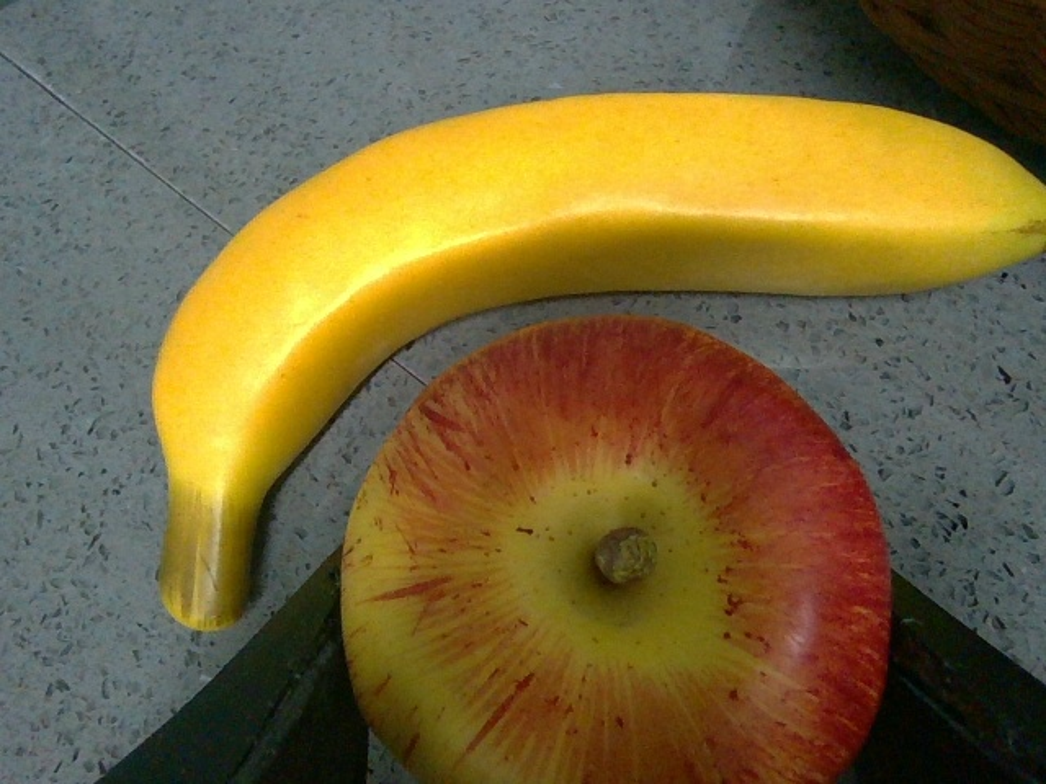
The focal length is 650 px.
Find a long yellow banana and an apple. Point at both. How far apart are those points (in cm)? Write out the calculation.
Long yellow banana: at (492, 208), depth ≈ 12.1 cm
Apple: at (615, 562), depth ≈ 6.5 cm
Gap across the image ≈ 5.4 cm
Depth gap = 12.1 - 6.5 = 5.6 cm
Total distance = √(gap across the image² + depth gap²) = √(5.4² + 5.6²) = 7.8 cm
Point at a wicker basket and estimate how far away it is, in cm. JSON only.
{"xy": [1004, 44], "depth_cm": 13.2}
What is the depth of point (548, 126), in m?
0.124
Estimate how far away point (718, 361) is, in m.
0.073
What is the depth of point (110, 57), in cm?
21.7
